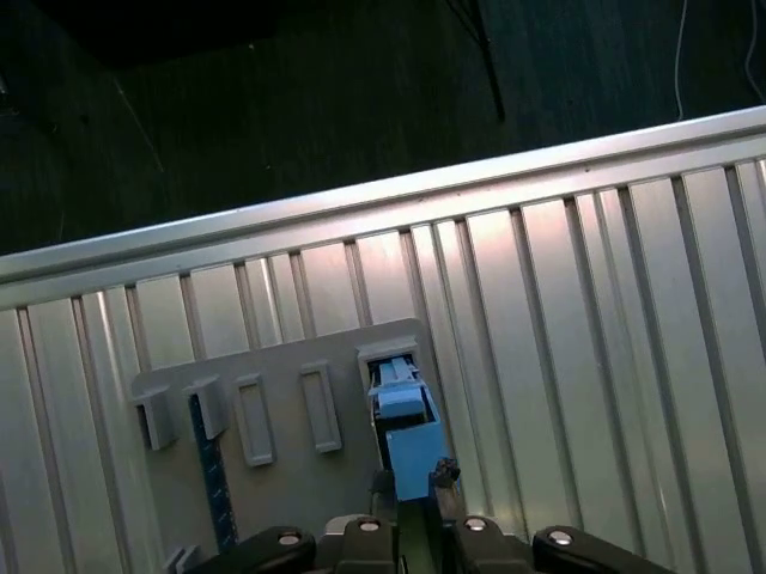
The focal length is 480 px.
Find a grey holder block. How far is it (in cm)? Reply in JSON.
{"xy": [315, 373], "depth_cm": 31.7}
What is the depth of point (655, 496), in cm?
33.3
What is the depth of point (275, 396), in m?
0.322
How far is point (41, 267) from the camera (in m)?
0.329
